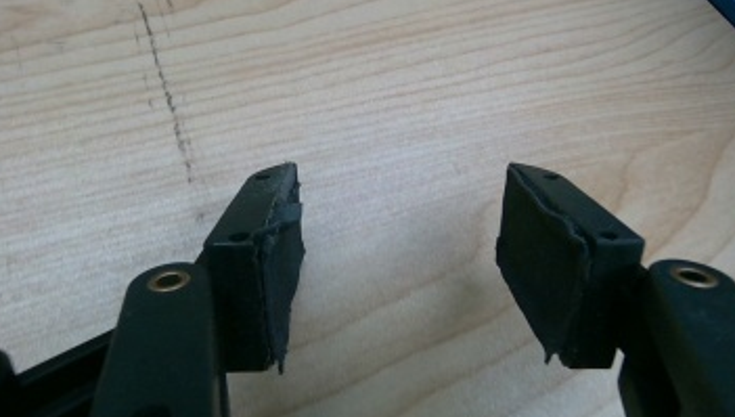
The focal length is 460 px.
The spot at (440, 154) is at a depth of 13.5 centimeters.
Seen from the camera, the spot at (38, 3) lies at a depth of 13.5 centimeters.
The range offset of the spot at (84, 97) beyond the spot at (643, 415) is 5.8 centimeters.
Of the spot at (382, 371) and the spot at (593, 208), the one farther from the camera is the spot at (382, 371).
